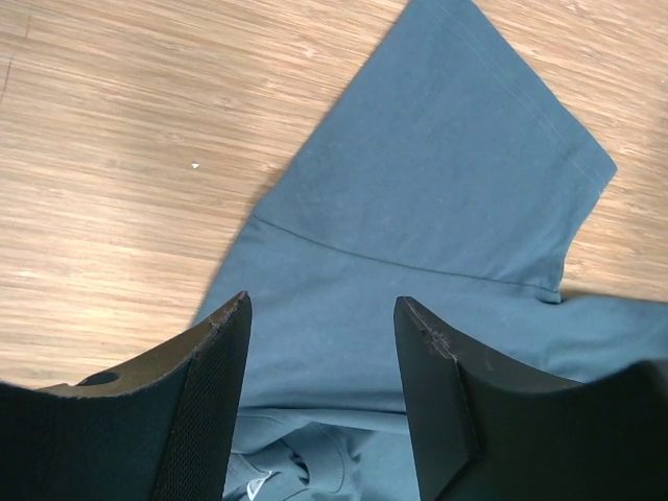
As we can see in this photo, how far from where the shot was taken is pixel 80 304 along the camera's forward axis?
9.78 inches

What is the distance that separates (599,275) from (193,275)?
307 mm

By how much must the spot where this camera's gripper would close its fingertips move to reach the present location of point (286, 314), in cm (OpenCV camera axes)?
(-2.9, 2.3, 12.7)

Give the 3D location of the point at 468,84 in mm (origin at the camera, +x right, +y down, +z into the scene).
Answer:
(88, -112, 269)

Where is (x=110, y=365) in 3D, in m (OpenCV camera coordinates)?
(-0.144, 0.072, 0.260)

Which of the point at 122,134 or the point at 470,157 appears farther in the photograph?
the point at 470,157

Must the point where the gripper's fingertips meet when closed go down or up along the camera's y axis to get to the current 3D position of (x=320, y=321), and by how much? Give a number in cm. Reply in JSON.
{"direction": "down", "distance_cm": 2.9}

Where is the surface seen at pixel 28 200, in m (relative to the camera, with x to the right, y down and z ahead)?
(-0.175, -0.030, 0.231)

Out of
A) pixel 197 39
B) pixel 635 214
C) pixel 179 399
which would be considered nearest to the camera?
pixel 179 399

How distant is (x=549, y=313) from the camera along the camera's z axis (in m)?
0.32

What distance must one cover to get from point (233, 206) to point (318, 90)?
89 millimetres

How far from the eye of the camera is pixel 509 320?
1.031 feet

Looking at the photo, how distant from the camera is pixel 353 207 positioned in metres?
0.27

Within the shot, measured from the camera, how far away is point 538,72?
27.8 cm

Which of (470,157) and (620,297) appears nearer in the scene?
(470,157)

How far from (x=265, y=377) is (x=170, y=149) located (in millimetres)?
160

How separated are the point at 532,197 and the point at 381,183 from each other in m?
0.12

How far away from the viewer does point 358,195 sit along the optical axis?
0.27m

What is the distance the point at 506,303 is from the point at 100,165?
0.953 ft

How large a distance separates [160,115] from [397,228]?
163mm

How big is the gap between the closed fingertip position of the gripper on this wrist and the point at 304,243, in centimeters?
12.3

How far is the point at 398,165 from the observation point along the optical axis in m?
0.27

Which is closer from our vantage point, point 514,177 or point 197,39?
point 197,39

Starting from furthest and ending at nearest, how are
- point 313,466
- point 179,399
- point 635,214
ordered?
1. point 635,214
2. point 313,466
3. point 179,399

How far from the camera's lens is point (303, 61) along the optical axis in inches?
9.68

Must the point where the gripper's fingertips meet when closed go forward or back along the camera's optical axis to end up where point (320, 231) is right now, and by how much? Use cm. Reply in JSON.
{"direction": "forward", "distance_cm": 11.9}

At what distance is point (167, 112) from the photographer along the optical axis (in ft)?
0.78
